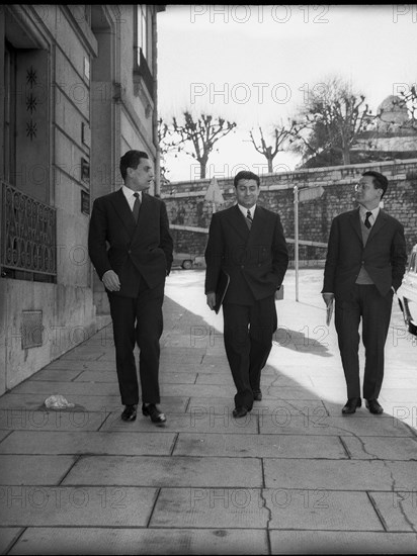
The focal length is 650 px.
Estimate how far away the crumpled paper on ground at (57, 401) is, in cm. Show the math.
Edge pixels: (43, 404), (74, 404)
True size ≈ 25.2 cm
Apparent size = 74 - 43 = 31 px
Depth = focal length · true size / apparent size = 650 · 25.2 / 31 = 528.4 cm
